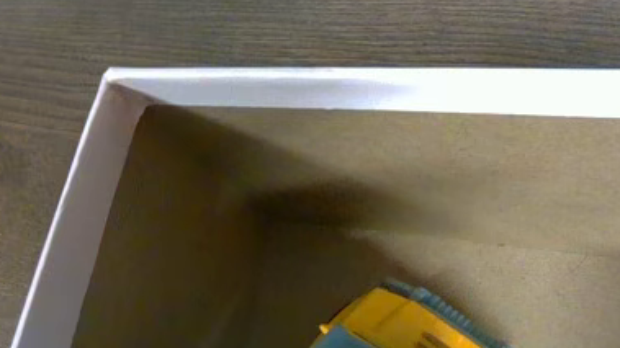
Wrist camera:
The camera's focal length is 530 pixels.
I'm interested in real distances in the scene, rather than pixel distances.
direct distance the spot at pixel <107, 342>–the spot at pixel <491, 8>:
19.0 centimetres
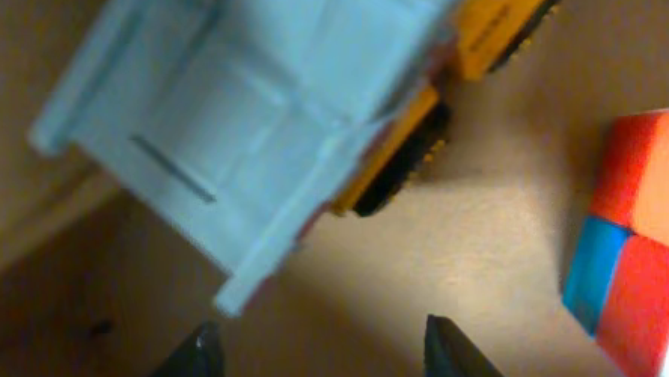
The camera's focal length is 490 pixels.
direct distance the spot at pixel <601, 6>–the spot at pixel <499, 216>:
5.8 centimetres
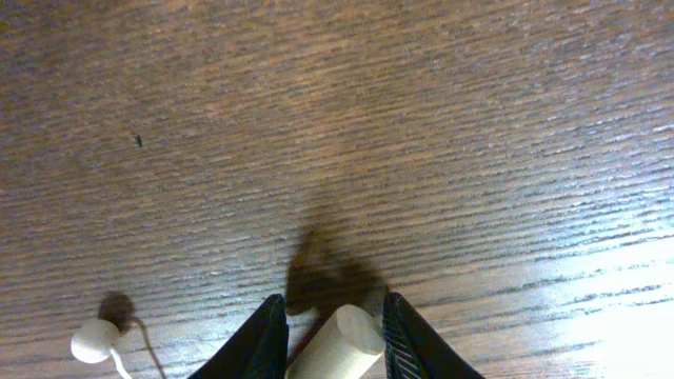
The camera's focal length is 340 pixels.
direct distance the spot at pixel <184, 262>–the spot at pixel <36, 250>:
5.2 centimetres
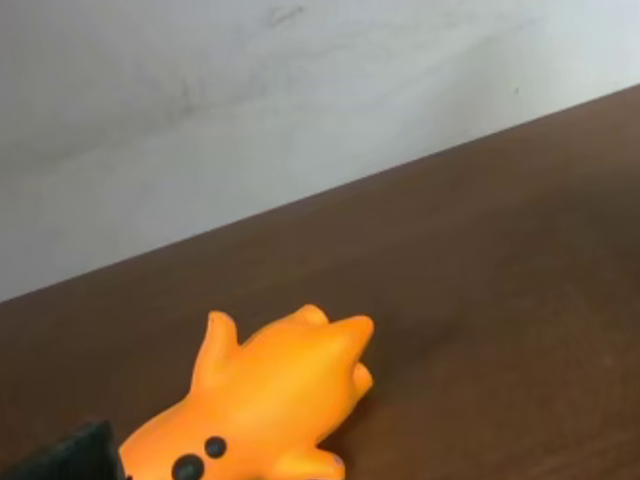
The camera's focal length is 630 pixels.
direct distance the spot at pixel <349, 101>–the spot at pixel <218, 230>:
18.8 centimetres
